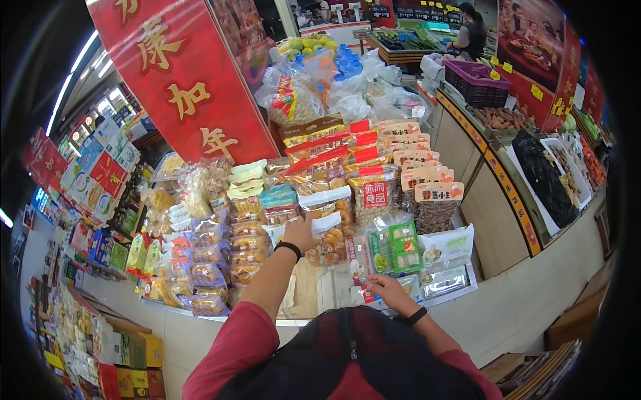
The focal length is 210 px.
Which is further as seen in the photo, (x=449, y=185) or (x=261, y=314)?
(x=449, y=185)

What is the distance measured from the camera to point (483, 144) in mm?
872

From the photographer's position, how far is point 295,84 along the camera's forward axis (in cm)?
84.2

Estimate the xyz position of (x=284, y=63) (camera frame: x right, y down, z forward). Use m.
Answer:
(-0.145, -0.795, 1.035)

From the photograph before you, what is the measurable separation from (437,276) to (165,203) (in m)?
1.232

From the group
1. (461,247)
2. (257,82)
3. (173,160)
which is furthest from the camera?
(173,160)

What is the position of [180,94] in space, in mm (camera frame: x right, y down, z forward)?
(-486, -388, 595)

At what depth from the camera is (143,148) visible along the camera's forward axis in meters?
2.206

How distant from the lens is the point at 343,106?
0.872 meters

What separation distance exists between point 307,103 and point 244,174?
16.44 inches

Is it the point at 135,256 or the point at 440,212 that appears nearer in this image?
the point at 440,212

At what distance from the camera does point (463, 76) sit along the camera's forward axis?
0.880 metres

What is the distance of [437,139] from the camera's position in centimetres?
151.3

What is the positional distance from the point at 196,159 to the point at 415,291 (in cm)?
104.5

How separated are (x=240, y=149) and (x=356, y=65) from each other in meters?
0.976

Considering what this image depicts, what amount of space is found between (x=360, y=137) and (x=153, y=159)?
308.8 centimetres

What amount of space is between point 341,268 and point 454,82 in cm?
144.7

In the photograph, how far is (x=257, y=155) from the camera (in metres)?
0.904

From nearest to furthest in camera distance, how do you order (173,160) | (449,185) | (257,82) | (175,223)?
(449,185), (257,82), (175,223), (173,160)

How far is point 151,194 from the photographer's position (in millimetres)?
828

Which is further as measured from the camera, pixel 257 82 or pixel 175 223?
pixel 175 223

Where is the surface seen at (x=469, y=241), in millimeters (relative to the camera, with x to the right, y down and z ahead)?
(509, 143, 491)

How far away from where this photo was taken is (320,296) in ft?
2.180
